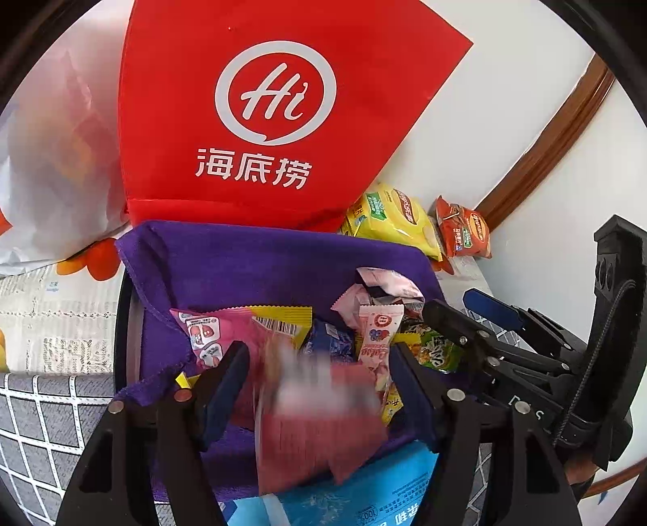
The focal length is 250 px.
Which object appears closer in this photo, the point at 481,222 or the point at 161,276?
the point at 161,276

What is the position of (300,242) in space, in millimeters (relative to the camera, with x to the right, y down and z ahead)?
(-18, -37, 239)

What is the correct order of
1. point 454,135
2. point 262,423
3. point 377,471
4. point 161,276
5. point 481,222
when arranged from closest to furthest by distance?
point 262,423, point 377,471, point 161,276, point 454,135, point 481,222

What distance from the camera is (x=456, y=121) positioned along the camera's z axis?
0.29 meters

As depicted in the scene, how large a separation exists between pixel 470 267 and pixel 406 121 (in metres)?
0.38

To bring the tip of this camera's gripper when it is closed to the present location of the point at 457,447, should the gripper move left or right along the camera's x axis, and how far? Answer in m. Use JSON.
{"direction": "right", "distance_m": 0.038}

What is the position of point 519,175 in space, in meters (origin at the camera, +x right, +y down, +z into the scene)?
(0.473, -0.249, 0.402)

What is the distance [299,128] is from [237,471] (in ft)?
0.82

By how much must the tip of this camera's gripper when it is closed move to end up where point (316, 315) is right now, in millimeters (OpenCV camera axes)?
(-2, -3, 99)

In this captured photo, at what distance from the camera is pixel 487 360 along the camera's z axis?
0.09m

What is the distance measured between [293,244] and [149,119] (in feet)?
0.56

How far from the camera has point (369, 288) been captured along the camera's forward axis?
0.26 m

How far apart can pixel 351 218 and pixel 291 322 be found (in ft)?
0.55

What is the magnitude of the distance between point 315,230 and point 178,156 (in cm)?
15.7

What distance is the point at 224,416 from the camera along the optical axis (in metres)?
0.08

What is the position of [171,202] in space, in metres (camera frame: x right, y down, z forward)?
(-0.128, -0.069, 0.182)

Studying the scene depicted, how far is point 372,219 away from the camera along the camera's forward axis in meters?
0.29

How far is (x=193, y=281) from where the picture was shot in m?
0.20

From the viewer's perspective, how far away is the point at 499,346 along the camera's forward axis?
4.12 inches

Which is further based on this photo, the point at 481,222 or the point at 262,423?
the point at 481,222

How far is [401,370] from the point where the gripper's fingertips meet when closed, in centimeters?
4.9

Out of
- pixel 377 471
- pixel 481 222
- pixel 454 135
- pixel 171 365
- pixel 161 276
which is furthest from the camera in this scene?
pixel 481 222

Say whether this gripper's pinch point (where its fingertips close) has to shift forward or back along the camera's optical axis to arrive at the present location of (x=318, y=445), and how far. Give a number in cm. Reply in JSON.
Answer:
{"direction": "back", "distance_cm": 3.3}

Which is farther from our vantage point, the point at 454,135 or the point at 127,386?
the point at 454,135

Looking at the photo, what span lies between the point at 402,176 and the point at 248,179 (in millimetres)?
293

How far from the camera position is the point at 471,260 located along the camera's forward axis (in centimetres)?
46.9

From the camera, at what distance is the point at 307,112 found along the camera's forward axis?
14.9 centimetres
